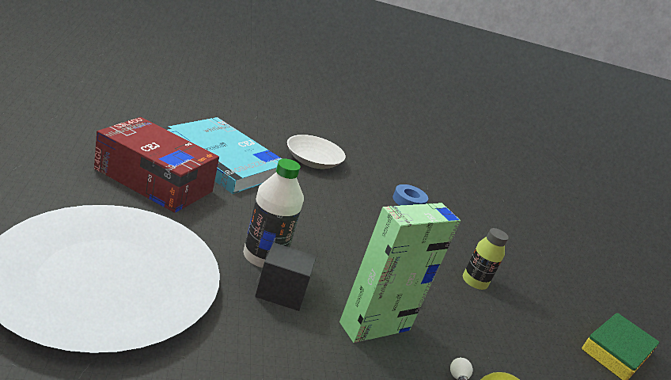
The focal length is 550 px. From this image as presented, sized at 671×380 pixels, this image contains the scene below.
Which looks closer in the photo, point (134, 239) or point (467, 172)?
point (134, 239)

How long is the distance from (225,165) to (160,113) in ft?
0.834

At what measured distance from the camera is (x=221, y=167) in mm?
921

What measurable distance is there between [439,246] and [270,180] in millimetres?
236

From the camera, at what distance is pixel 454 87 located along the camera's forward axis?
6.151 feet

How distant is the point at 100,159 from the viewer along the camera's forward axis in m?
0.848

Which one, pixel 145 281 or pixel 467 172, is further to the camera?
pixel 467 172

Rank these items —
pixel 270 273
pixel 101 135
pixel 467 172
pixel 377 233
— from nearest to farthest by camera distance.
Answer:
pixel 377 233 < pixel 270 273 < pixel 101 135 < pixel 467 172

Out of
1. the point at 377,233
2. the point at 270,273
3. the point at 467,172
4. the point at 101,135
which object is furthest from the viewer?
the point at 467,172

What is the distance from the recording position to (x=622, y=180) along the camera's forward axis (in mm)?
1519

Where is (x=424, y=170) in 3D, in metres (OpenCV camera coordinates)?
(0.195, -0.043, 1.208)

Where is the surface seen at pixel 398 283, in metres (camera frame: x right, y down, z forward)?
(0.076, 0.112, 0.664)

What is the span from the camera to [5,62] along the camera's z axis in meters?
1.097

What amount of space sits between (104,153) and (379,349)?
50.2cm

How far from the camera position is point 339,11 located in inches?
95.95

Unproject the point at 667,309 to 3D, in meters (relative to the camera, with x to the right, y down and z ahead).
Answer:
(0.590, 0.213, 0.979)

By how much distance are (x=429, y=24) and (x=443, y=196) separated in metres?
1.891

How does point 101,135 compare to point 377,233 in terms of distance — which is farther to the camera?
point 101,135

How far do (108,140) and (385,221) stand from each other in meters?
0.458

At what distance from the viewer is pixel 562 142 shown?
1671mm

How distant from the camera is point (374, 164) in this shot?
1165 millimetres

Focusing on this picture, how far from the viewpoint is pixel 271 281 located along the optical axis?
2.287ft

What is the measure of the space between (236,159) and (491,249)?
45.0 centimetres
